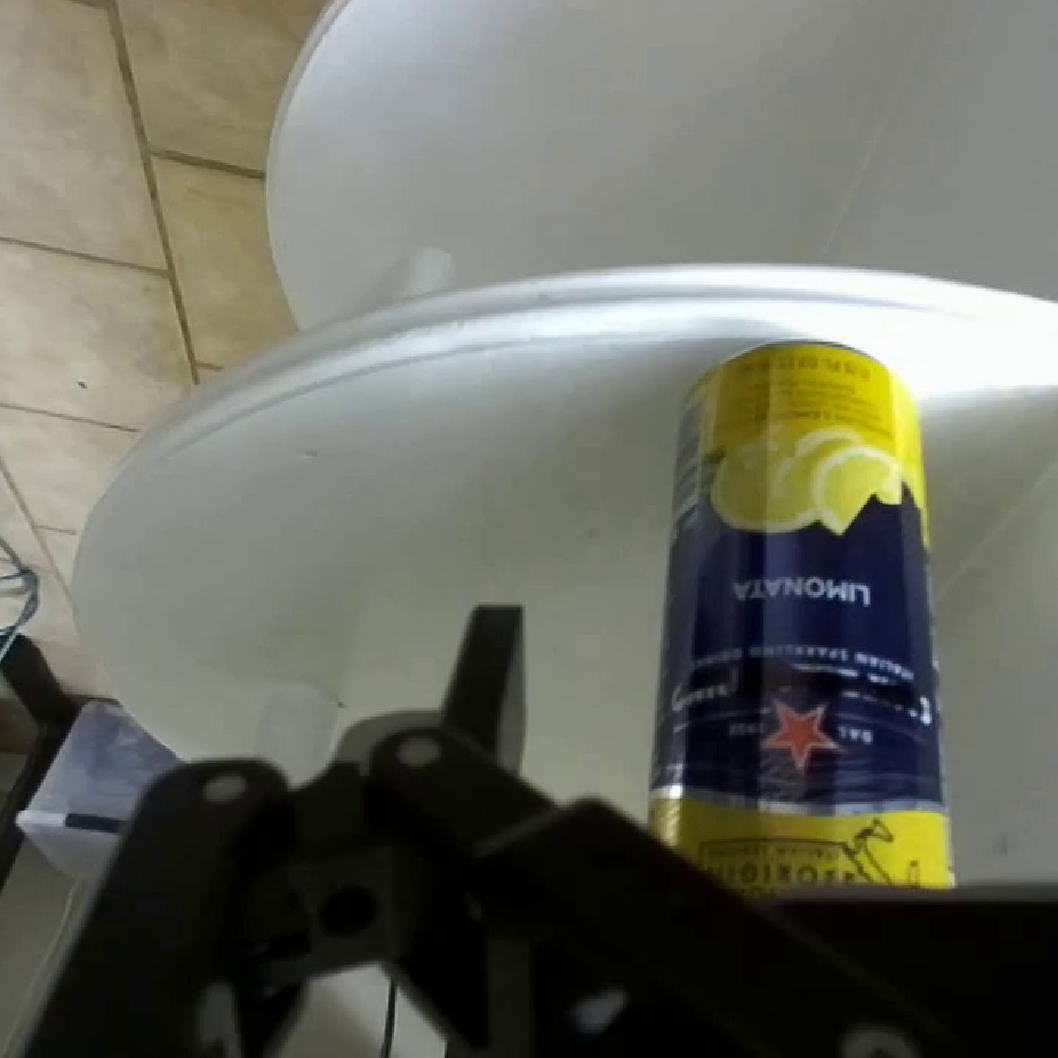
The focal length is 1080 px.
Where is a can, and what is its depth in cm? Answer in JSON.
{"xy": [804, 634], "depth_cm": 20.2}
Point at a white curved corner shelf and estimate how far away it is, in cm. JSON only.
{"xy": [321, 485], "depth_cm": 32.1}
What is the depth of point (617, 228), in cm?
58.3
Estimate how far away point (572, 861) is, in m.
0.091
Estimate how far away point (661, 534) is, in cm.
32.8
